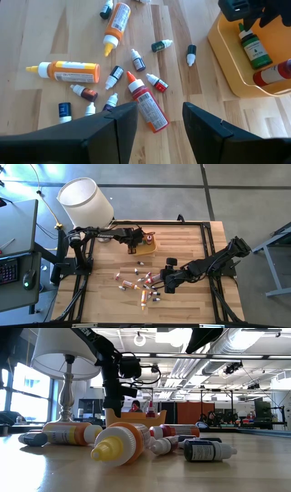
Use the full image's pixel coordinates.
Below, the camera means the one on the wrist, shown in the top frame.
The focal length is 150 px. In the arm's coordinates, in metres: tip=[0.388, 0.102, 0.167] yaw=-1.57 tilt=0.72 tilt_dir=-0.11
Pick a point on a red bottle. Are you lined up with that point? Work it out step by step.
Red bottle: pixel (146, 102)
Spot straight below the gripper: (143, 125)
Gap right in the image ~ 0.002 m
Gap up in the image ~ 0.035 m
Image right, in the arm's axes = (cos(yaw), sin(yaw)) = (cos(-1.57), sin(-1.57)) = (0.001, -1.000)
Image up, in the arm's axes = (-sin(yaw), cos(yaw)) = (1.000, 0.001)
Move = gap right * image right + gap up * image up = 0.002 * (0.001, -1.000) + 0.035 * (1.000, 0.001) = (0.035, -0.002) m
New position = tip + move = (0.388, 0.102) + (0.035, -0.002) = (0.423, 0.100) m
Distance to move = sqrt(0.035**2 + (-0.002)**2) = 0.035 m
Lined up (within 0.02 m)? 0.035 >= 0.02, so no
